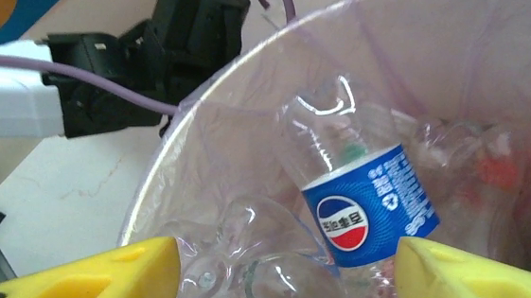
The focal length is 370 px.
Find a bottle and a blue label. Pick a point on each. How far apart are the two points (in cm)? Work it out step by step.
Bottle: pixel (339, 149), depth ≈ 17.8 cm
Blue label: pixel (373, 205), depth ≈ 16.6 cm
Offset across the image ≈ 2.8 cm
Depth offset = 17.8 - 16.6 = 1.2 cm
Distance = √(offset across the image² + depth offset²) = √(2.8² + 1.2²) = 3.0 cm
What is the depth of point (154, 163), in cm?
18.0
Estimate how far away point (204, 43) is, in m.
0.30
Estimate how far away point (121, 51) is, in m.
0.31
